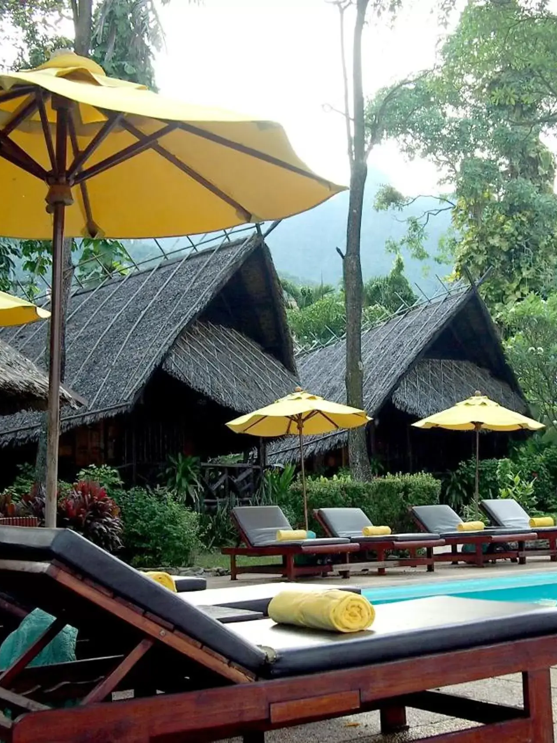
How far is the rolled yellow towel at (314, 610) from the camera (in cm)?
237.3
